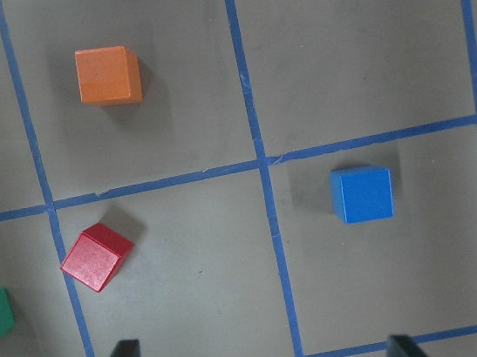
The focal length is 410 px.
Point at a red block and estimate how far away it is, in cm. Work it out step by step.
Pixel: (100, 250)
Edges: (80, 281), (112, 230)
Size in the image = √((112 − 80)² + (281 − 230)²) = 60 px
Real size ≈ 6.3 cm
Depth = focal length × real size ÷ size in the image = 410 × 6.3 ÷ 60 = 43.0 cm
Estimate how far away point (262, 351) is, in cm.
47.9
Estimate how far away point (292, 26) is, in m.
0.421
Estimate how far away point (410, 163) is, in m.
0.438
